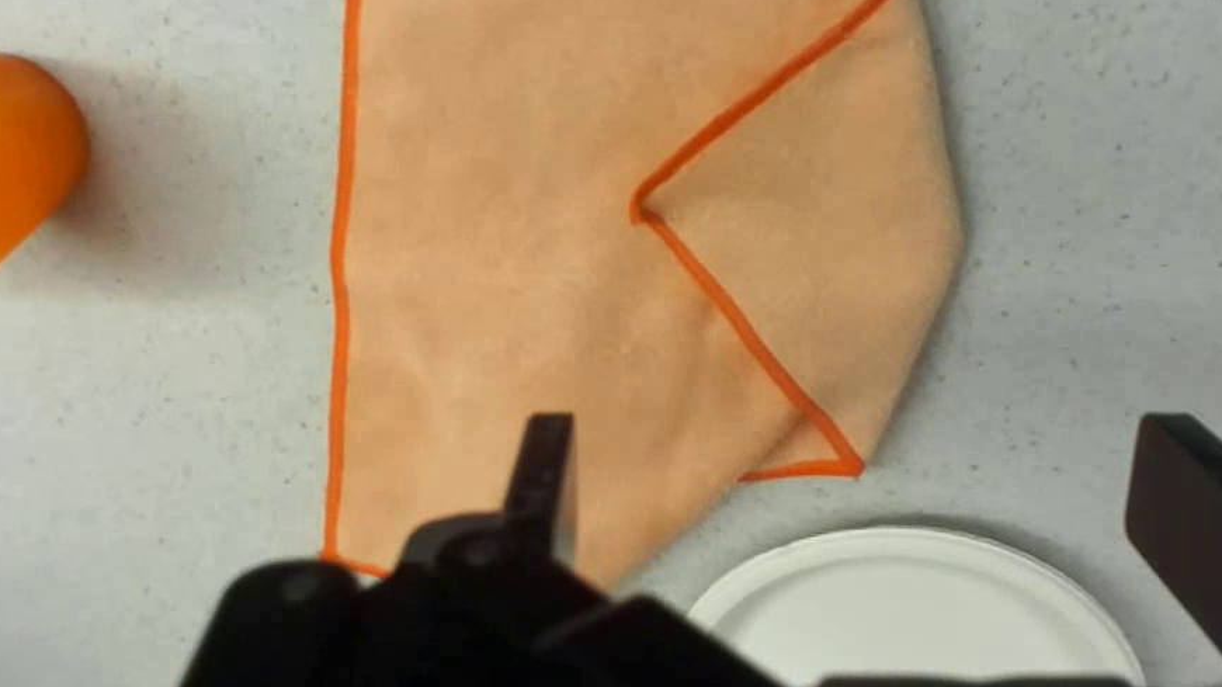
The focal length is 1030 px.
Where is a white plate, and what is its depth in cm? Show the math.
Location: (888, 602)
Edges: (691, 609), (1099, 606)
Span in the image = √((1099 − 691)² + (609 − 606)²) = 408 px
True span ≈ 14.7 cm
Distance from the camera = focal length × true span / span in the image = 1030 × 14.7 / 408 = 37.1 cm
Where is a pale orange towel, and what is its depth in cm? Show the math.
Location: (651, 218)
Edges: (337, 198), (957, 219)
Span in the image = √((957 − 337)² + (219 − 198)²) = 620 px
True span ≈ 20.2 cm
Distance from the camera = focal length × true span / span in the image = 1030 × 20.2 / 620 = 33.6 cm
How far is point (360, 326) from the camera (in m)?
0.37
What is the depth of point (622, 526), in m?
0.38
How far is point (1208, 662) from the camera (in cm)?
38.7
